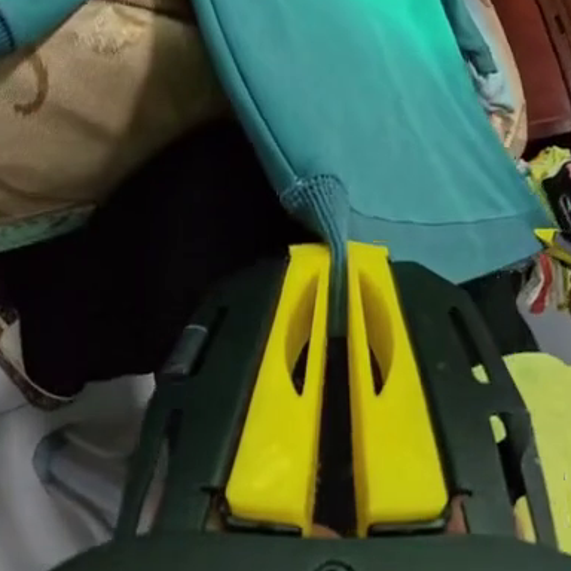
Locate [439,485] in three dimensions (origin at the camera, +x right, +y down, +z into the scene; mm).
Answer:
(26, 35, 64)

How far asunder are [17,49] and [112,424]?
25.75 inches

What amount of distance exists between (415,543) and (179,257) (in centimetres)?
24.7

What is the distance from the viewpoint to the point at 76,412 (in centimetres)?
64.8

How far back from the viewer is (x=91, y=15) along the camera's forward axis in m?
0.182

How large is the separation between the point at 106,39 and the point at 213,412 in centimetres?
21.0

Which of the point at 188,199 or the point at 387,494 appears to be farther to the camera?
the point at 188,199

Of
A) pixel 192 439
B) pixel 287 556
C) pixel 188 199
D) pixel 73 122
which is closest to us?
pixel 287 556

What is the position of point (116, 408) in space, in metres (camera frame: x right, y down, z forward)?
(-0.301, 0.218, 0.702)

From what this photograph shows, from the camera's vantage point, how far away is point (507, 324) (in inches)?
17.97

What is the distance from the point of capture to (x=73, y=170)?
24.7cm

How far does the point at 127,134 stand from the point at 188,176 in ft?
0.163

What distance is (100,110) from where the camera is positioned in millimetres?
216

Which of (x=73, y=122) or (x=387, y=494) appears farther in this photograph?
(x=73, y=122)

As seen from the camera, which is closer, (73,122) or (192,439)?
(192,439)

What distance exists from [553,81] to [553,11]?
24.4 centimetres

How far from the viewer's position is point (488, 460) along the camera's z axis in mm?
66

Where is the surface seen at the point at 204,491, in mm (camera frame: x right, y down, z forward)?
(-14, 35, 66)

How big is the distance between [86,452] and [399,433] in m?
0.672

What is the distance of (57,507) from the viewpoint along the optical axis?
0.584 m

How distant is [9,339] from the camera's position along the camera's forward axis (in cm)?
51.3

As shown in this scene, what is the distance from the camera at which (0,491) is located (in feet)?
1.723

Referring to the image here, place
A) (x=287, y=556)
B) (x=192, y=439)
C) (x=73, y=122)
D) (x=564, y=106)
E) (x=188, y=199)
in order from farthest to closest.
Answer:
1. (x=564, y=106)
2. (x=188, y=199)
3. (x=73, y=122)
4. (x=192, y=439)
5. (x=287, y=556)
